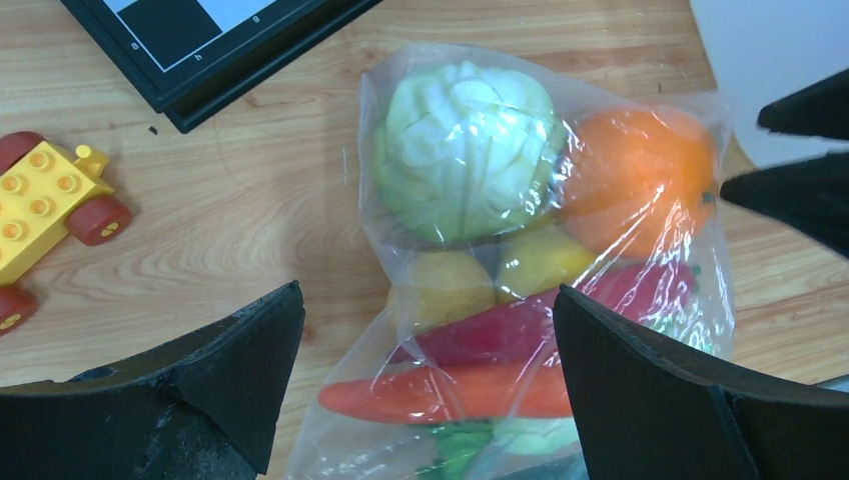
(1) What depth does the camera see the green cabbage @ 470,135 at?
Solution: I'd say 185 mm.
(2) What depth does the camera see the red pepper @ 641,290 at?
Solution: I'd say 204 mm.
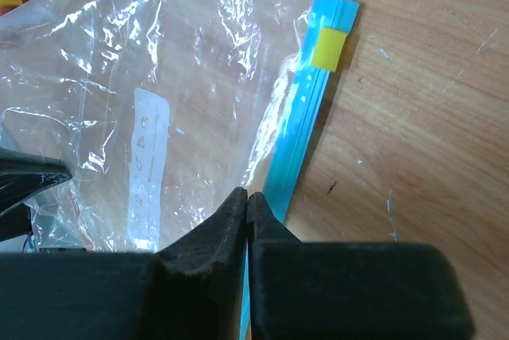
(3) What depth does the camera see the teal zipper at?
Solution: I'd say 117 mm.
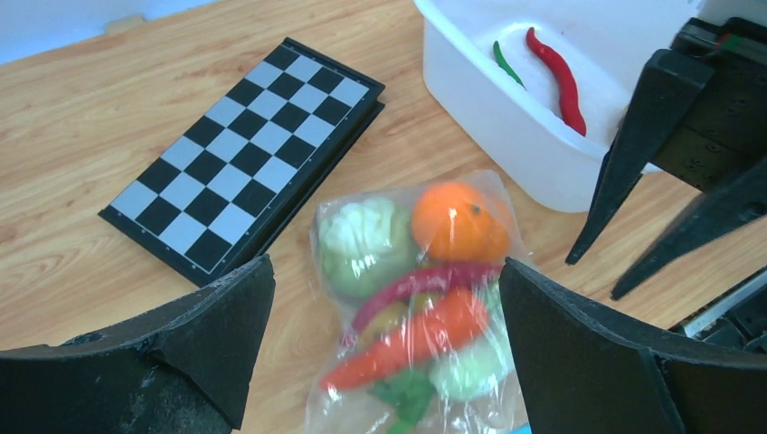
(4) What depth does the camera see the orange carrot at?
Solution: I'd say 306 mm.
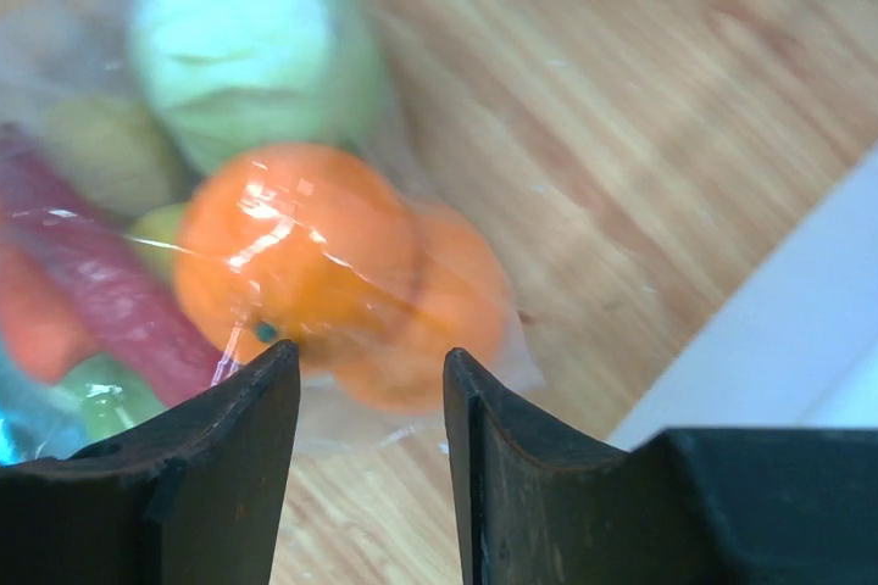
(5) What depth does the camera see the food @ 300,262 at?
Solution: I'd say 148 mm.
